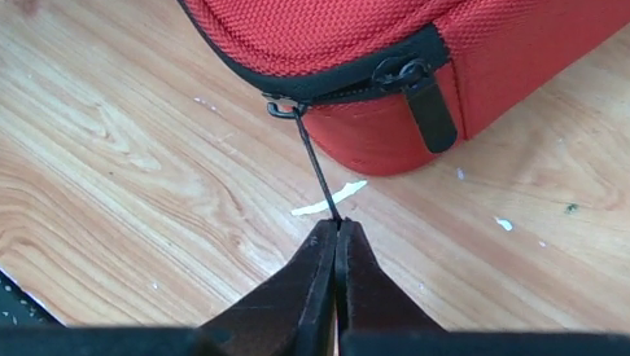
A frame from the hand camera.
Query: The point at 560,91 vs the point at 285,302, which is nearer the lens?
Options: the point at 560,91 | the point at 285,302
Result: the point at 285,302
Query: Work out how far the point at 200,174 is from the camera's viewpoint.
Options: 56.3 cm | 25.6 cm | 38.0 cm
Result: 25.6 cm
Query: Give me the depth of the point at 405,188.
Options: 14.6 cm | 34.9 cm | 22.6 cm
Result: 22.6 cm
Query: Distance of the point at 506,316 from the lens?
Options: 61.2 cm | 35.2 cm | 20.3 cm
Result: 20.3 cm
